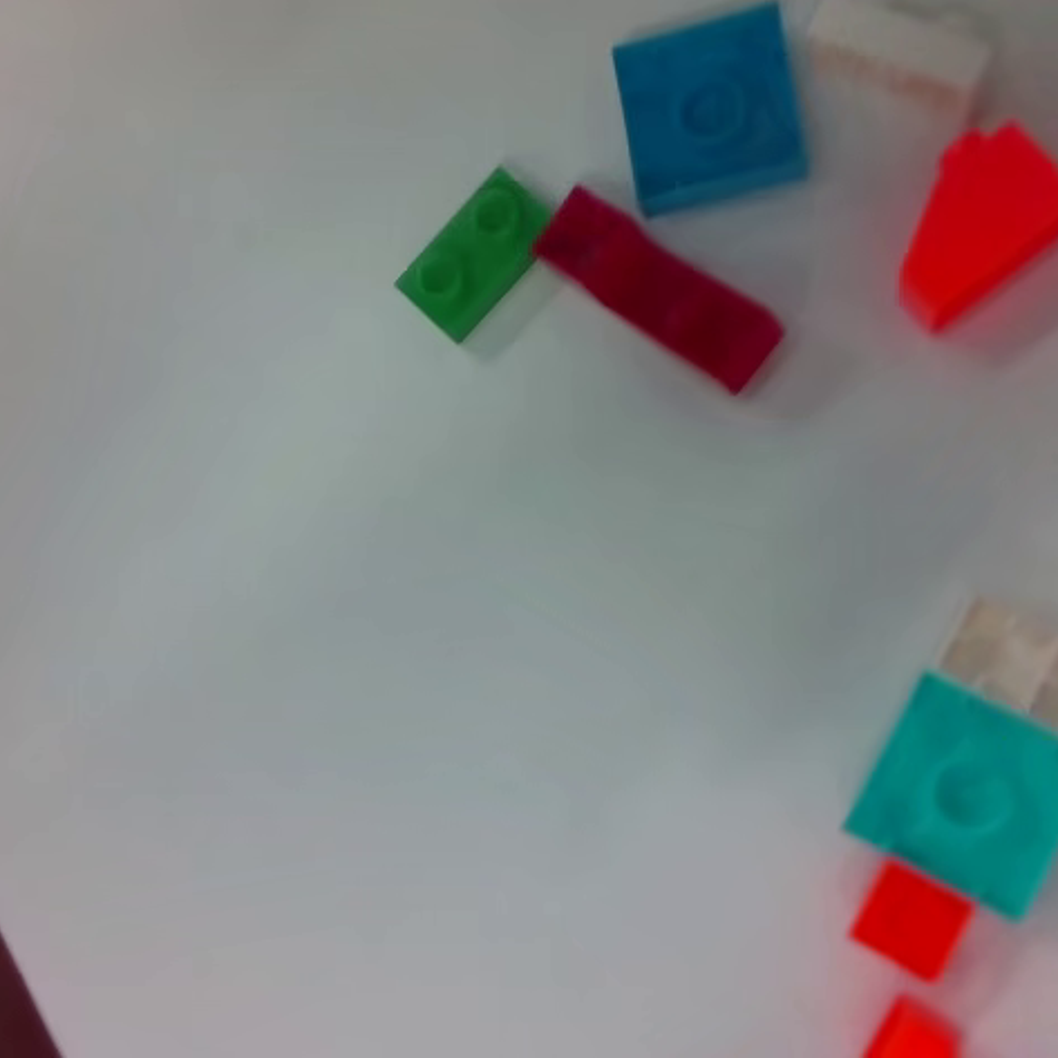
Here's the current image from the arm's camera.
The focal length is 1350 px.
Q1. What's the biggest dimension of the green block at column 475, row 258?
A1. approximately 0.031 meters

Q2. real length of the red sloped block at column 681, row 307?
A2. approximately 0.050 meters

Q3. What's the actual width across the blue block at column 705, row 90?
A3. approximately 0.031 meters

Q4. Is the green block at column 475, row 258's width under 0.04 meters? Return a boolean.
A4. true

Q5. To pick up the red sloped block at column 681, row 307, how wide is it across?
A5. approximately 0.015 meters

